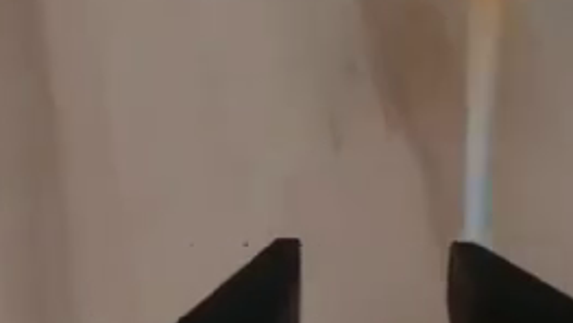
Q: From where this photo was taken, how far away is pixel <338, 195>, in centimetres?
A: Its depth is about 21 cm.
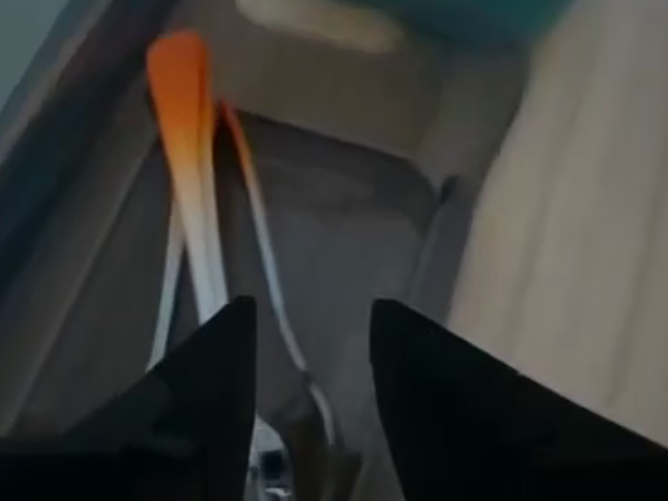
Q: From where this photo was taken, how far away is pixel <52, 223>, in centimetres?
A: Its depth is about 22 cm.
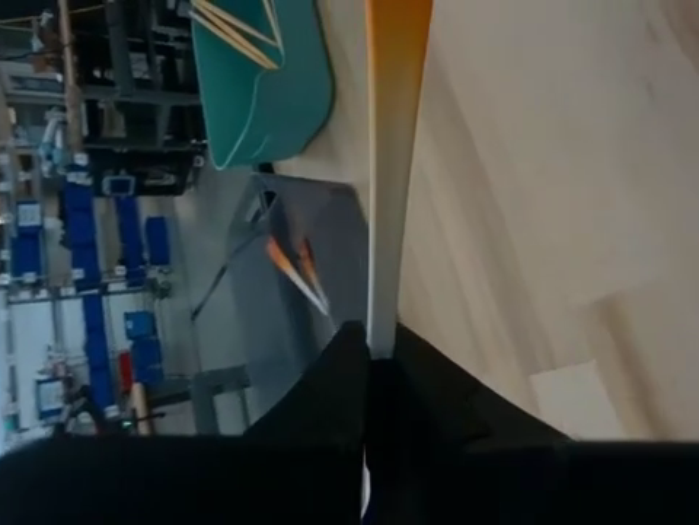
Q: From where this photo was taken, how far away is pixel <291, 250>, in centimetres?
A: Its depth is about 42 cm.
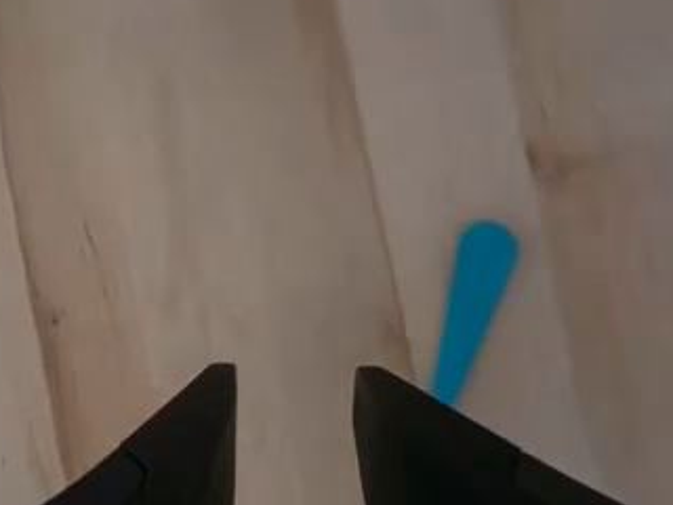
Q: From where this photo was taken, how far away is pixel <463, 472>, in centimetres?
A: Its depth is about 7 cm.
